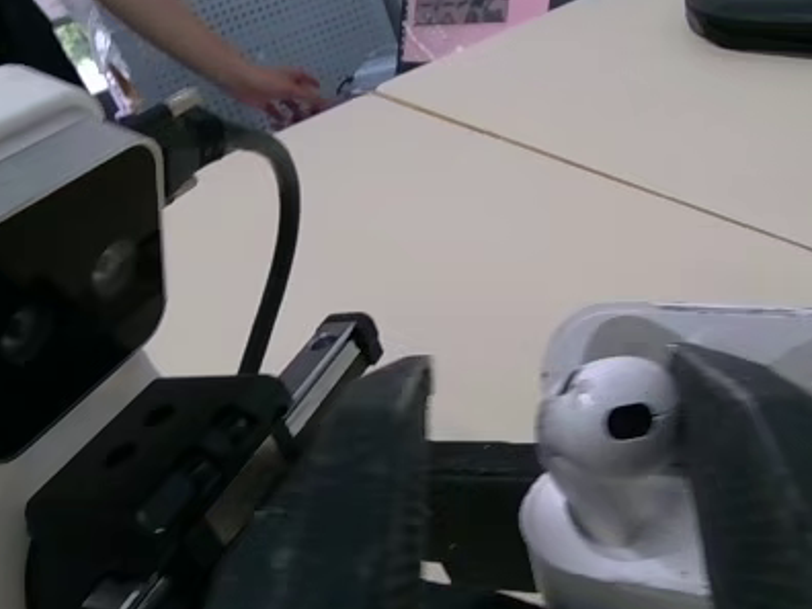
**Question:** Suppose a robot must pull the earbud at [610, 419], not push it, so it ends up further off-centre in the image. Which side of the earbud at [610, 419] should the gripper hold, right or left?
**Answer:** Right

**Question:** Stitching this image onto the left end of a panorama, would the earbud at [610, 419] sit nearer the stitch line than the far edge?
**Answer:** Yes

